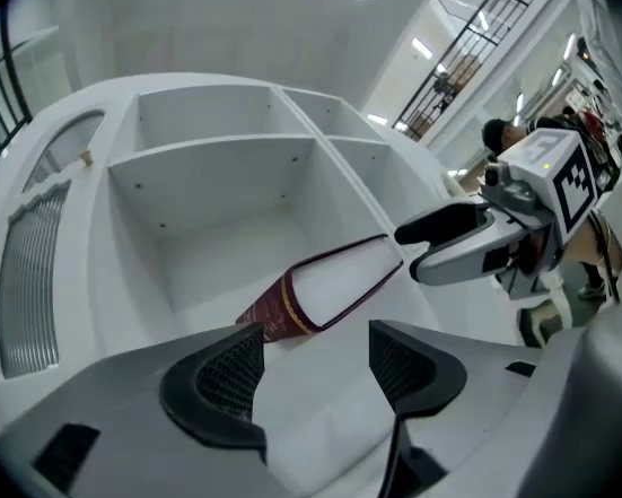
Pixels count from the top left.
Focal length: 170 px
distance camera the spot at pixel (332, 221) It's about 373 millimetres away.
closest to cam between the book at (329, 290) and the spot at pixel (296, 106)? Going with the book at (329, 290).
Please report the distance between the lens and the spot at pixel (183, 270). Its depth is about 348 millimetres.
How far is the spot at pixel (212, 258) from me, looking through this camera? Estimated at 383 millimetres.
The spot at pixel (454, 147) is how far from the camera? About 2535 millimetres from the camera.
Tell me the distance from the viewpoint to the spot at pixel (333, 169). Close to 317 millimetres.
